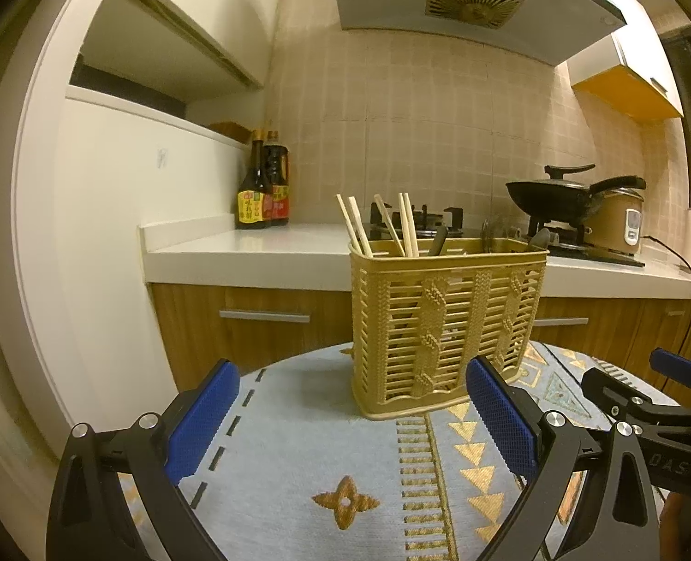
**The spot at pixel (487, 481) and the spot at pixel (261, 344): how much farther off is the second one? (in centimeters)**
~27.6 cm.

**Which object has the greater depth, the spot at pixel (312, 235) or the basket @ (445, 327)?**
The spot at pixel (312, 235).

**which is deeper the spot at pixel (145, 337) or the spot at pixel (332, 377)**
The spot at pixel (145, 337).

